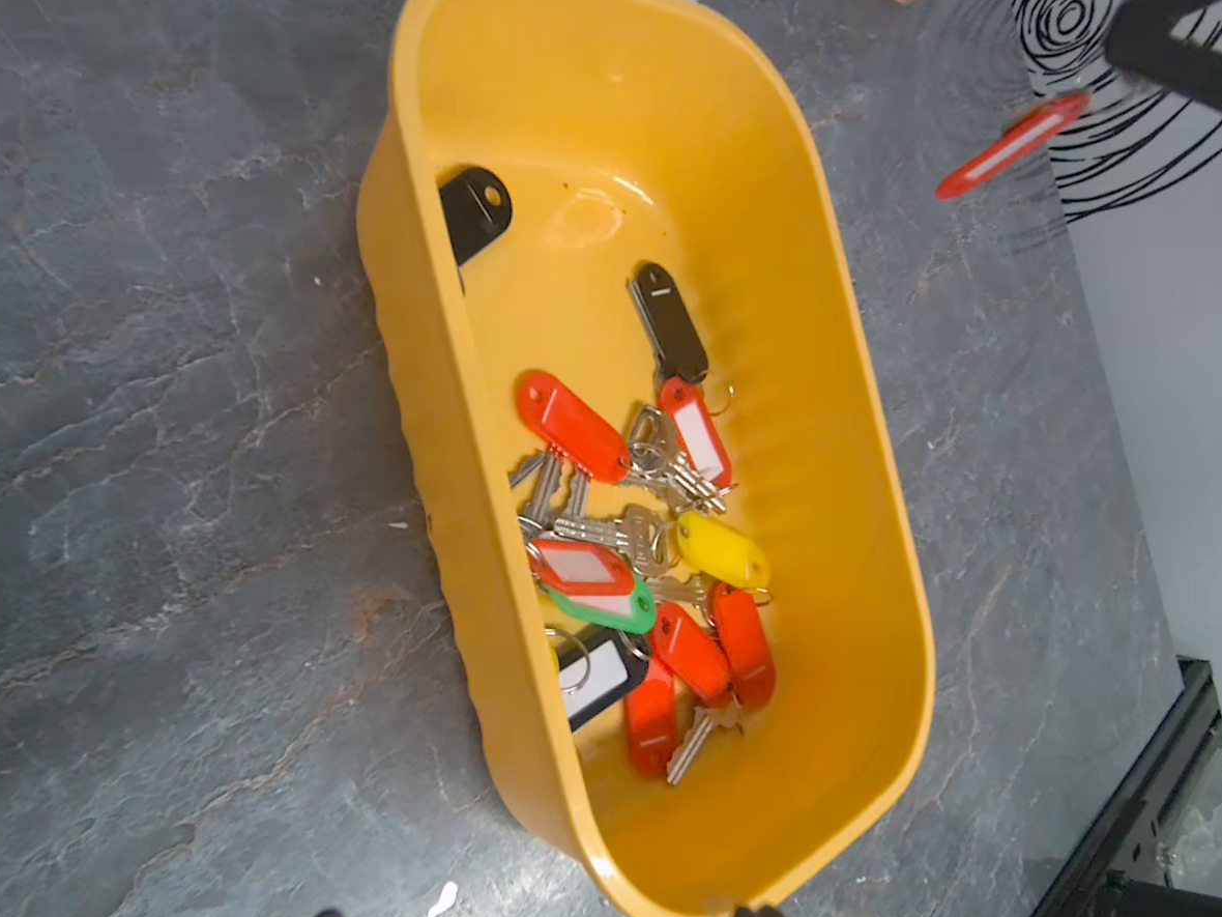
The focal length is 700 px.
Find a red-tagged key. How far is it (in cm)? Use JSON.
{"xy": [581, 436], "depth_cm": 24.3}
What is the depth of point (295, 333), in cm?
20.1
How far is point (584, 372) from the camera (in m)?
0.255
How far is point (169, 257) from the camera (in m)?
0.185
